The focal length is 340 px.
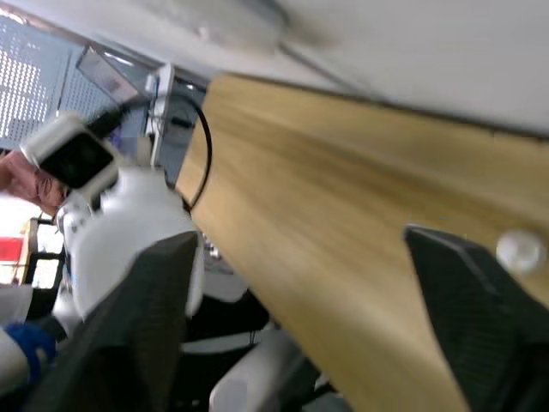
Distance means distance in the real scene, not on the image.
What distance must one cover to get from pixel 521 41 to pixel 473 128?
5.68 inches

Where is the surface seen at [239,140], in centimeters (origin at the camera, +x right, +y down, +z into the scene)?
(-6.2, -11.7, 58.7)

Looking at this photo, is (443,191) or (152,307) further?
(443,191)

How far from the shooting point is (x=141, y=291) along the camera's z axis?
0.231 ft

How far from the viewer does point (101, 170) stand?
0.260 metres

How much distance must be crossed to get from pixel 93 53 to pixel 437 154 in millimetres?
1189

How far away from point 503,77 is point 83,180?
0.977ft

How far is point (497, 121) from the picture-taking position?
0.921ft

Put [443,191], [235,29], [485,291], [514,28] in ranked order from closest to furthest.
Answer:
[485,291] < [514,28] < [235,29] < [443,191]

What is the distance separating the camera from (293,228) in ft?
1.475

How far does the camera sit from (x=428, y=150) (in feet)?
1.038

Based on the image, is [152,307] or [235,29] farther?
[235,29]

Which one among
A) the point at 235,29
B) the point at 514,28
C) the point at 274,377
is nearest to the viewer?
the point at 514,28

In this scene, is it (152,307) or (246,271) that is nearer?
(152,307)

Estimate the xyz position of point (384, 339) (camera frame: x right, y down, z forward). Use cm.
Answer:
(10.8, 13.0, 32.9)

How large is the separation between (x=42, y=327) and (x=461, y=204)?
1.425 feet

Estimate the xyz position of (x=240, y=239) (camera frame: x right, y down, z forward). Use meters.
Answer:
(-0.055, 0.051, 0.539)

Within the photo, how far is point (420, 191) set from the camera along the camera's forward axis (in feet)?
1.040

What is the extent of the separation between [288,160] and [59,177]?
0.975 feet

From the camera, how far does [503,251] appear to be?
25.2cm

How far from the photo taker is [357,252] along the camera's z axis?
365 millimetres

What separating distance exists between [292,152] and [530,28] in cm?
34.3

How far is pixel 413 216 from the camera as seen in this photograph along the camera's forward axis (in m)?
0.319
